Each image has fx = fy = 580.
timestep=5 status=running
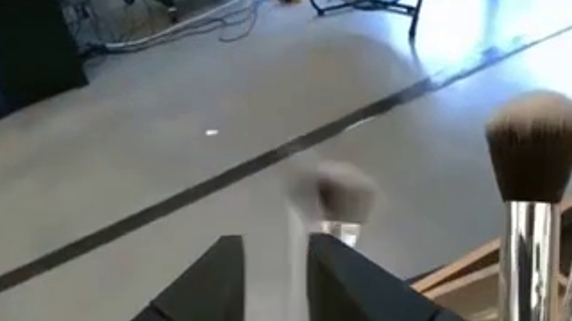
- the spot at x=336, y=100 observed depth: 6.8 feet.
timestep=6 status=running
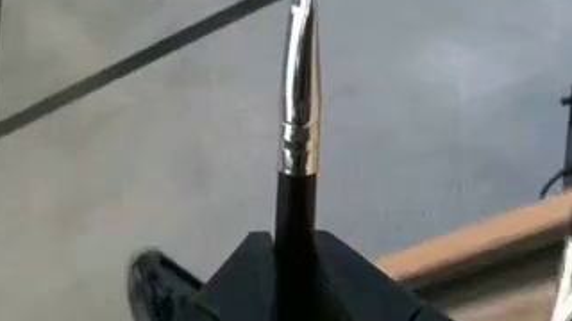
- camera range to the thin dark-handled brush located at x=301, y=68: 0.3 feet.
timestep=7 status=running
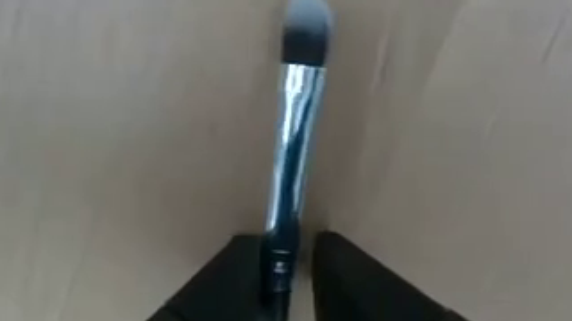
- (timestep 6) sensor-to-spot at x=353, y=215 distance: 4.1 feet.
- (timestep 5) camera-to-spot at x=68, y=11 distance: 8.4 feet.
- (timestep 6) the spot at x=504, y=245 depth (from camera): 0.7 feet.
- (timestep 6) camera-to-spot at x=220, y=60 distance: 5.3 feet.
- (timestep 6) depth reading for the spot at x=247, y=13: 5.5 feet.
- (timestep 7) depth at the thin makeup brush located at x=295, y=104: 0.3 feet.
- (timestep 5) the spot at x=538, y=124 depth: 0.5 feet.
